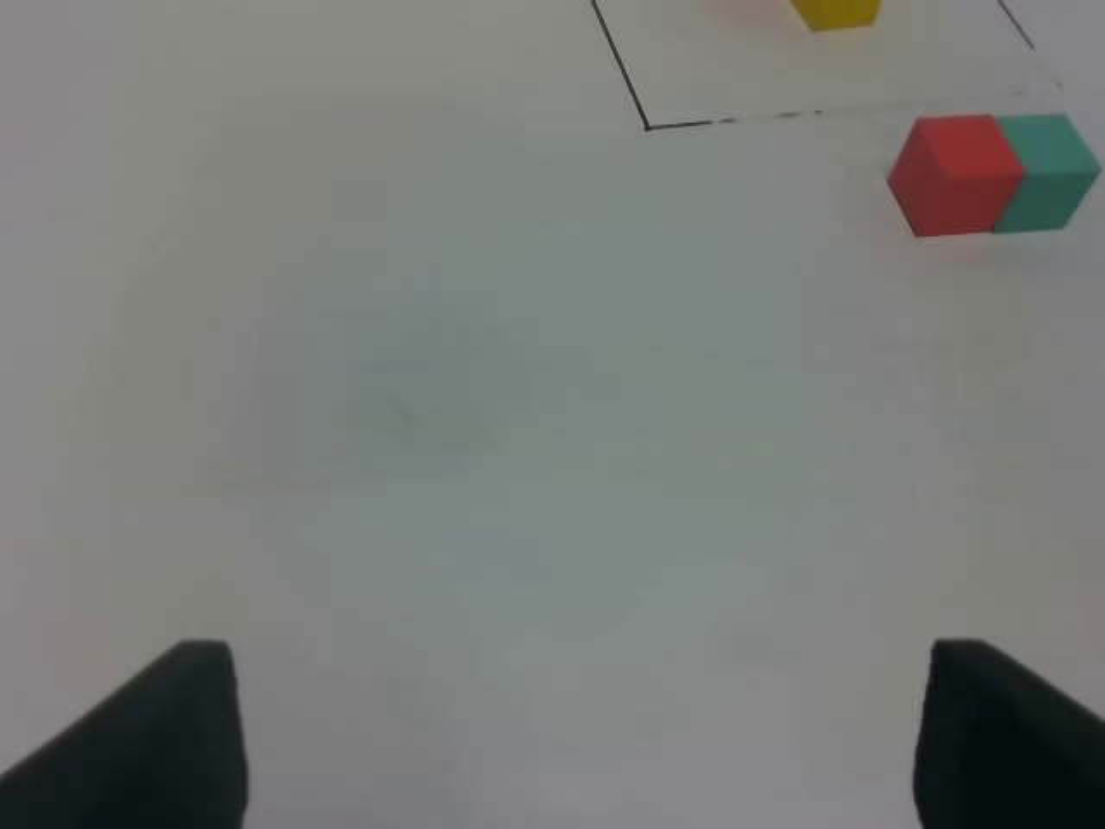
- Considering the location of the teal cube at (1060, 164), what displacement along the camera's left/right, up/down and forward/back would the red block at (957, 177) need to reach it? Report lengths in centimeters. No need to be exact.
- Right 5 cm / up 1 cm / forward 1 cm.
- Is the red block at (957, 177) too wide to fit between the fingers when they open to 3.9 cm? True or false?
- True.
